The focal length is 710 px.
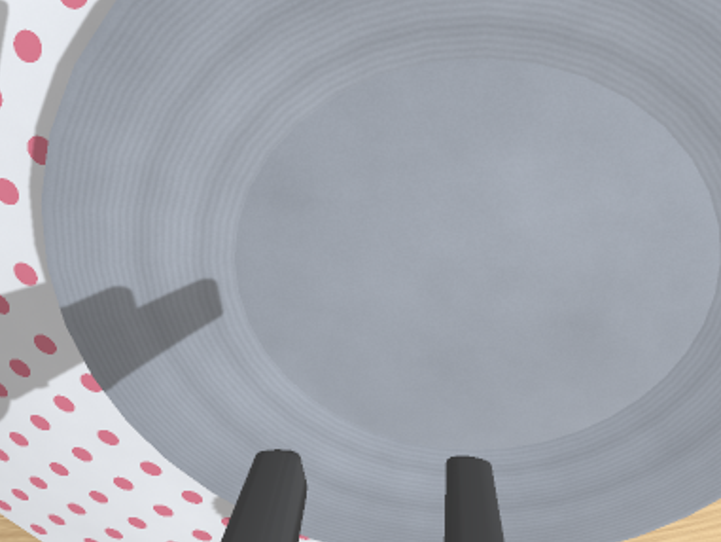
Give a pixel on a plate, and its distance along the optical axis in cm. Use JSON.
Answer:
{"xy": [477, 194], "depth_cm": 17.8}

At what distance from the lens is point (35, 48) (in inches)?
6.78

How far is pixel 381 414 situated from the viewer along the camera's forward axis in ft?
0.766

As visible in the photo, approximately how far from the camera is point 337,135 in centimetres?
17.3

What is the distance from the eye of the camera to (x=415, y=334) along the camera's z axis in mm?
210

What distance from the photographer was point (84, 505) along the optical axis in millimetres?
306

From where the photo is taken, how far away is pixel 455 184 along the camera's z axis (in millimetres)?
178

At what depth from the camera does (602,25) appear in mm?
142
